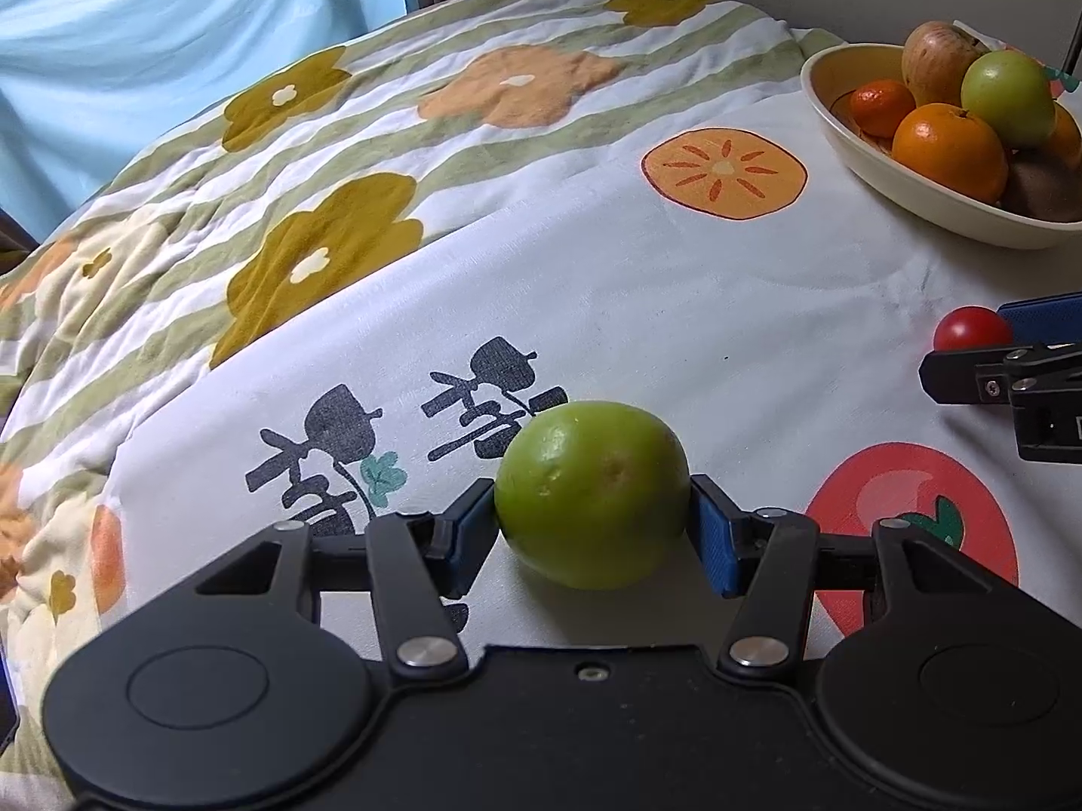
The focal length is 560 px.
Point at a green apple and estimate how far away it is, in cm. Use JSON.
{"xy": [594, 494], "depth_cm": 11.9}
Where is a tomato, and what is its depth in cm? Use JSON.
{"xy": [972, 329], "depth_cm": 16.9}
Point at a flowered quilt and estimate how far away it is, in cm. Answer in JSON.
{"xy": [302, 141], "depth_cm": 70.7}
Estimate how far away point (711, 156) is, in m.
0.28
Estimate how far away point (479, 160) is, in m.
0.60
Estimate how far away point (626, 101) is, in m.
0.67
